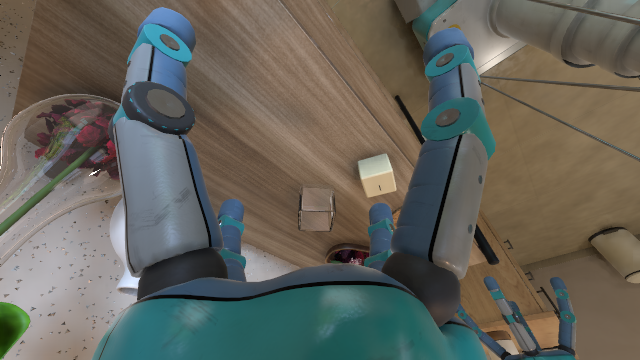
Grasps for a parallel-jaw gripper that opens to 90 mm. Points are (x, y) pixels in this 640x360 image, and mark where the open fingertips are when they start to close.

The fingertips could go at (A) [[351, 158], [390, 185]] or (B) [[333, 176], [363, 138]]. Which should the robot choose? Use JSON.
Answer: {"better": "A", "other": "misses"}

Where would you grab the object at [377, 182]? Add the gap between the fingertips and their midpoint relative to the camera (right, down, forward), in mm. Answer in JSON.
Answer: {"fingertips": [[353, 177], [397, 165]], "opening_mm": 63, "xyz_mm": [78, -12, 319]}

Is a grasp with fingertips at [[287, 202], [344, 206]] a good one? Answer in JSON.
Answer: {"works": true}

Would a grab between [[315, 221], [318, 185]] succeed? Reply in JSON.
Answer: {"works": true}

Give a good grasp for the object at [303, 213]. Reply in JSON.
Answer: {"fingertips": [[292, 204], [340, 205]]}

